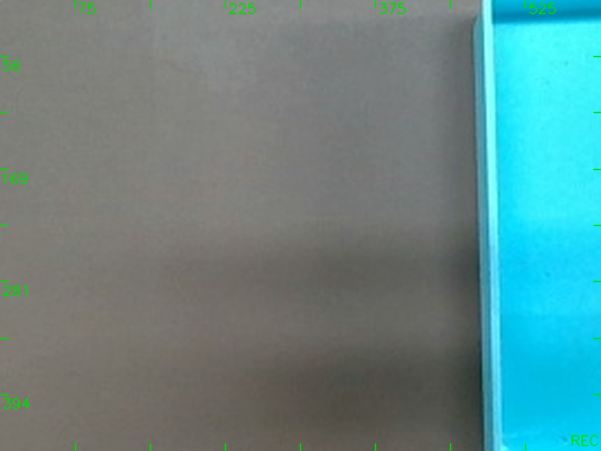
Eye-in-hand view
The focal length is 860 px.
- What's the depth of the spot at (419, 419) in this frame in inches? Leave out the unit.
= 21.4
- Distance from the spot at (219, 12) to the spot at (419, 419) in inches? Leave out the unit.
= 11.1
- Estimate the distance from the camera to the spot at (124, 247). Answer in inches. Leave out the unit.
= 21.2
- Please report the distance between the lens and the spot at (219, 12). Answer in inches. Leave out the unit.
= 20.2
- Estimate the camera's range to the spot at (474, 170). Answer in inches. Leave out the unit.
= 20.4
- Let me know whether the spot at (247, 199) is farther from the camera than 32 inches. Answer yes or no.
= No.
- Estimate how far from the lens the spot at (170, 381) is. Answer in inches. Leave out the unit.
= 21.6
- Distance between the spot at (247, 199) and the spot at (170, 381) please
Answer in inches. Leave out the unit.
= 5.0
